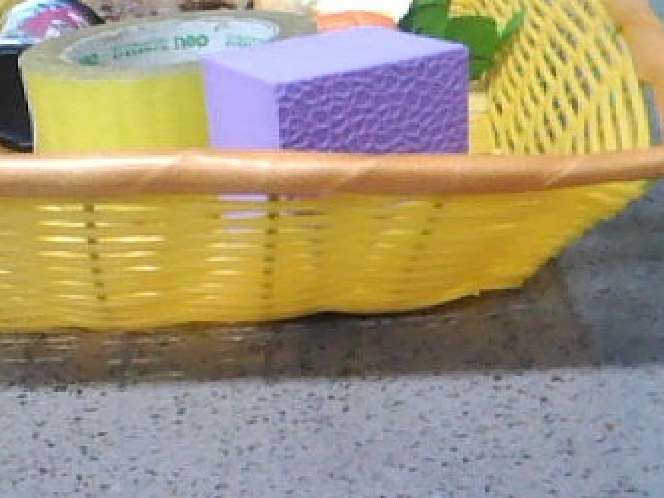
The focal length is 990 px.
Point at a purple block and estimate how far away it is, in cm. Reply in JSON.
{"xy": [336, 95], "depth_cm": 26.4}
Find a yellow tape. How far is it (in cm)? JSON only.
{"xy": [127, 93], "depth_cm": 32.2}
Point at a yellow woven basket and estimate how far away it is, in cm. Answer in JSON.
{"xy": [167, 245], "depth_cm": 26.3}
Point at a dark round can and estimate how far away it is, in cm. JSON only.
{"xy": [1, 95], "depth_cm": 41.1}
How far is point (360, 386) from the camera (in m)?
0.269
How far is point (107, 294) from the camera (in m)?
0.281
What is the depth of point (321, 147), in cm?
26.8
